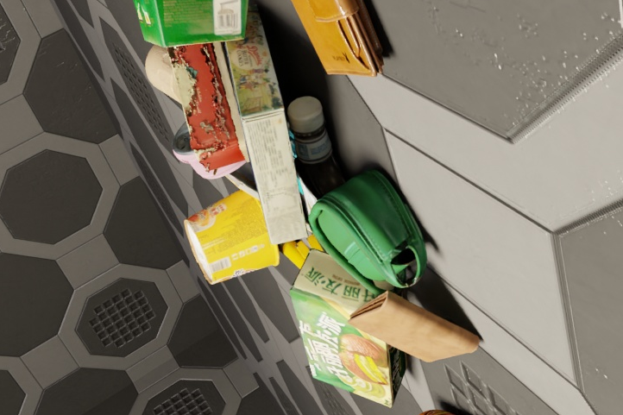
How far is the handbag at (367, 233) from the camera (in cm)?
77.8
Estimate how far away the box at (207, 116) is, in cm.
96.3
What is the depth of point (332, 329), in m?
0.923
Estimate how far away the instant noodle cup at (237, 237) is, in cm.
122.5
